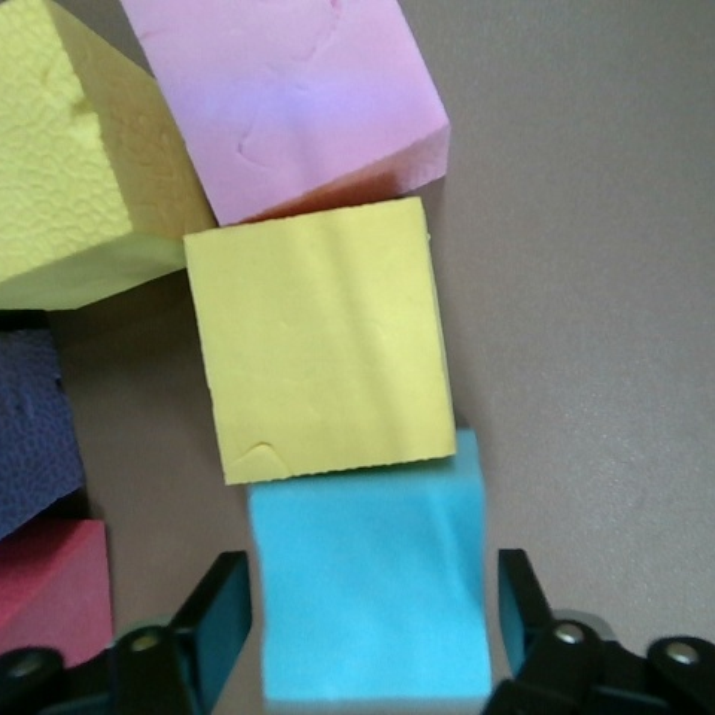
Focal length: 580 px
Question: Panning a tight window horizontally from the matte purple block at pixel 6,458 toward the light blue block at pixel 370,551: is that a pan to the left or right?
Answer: Right

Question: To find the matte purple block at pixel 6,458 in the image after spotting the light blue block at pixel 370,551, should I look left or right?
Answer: Left

